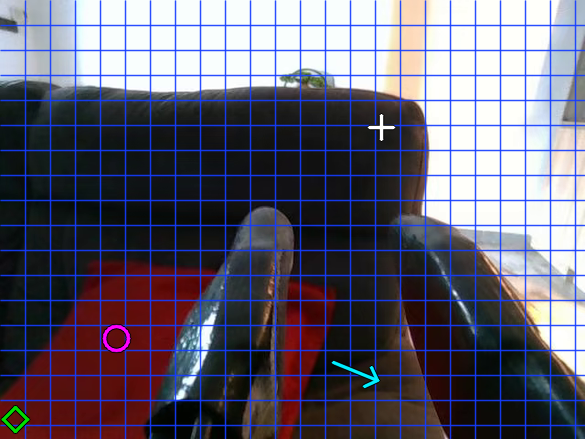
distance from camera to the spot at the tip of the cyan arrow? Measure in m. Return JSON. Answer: {"answer_m": 0.507}
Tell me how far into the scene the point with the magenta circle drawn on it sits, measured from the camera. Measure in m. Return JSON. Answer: {"answer_m": 0.457}
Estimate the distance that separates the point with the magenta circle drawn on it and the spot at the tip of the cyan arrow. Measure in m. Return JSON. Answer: {"answer_m": 0.346}
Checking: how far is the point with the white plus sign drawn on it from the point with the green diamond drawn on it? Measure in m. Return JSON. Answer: {"answer_m": 0.562}
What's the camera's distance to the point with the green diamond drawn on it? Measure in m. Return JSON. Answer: {"answer_m": 0.398}
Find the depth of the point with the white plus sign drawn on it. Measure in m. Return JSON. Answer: {"answer_m": 0.528}
